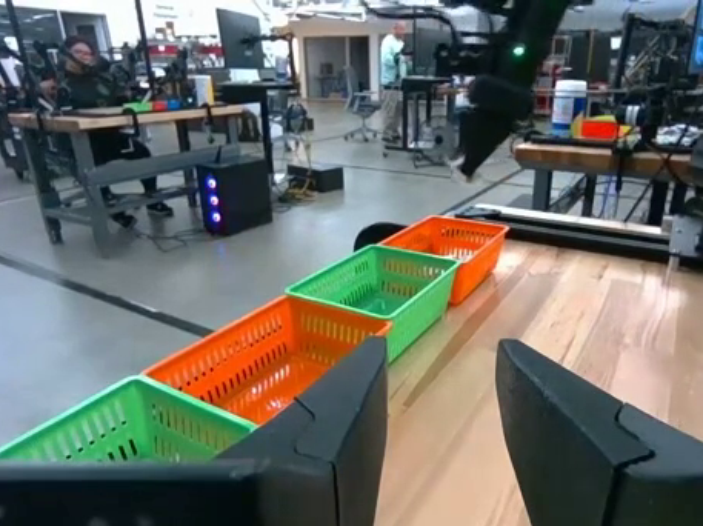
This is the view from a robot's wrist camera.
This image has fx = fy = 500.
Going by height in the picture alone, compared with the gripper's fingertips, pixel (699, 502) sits lower.
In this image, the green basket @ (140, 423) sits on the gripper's left.
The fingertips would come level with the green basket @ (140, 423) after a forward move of 0.17 m.
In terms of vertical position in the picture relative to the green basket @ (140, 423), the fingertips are further up.
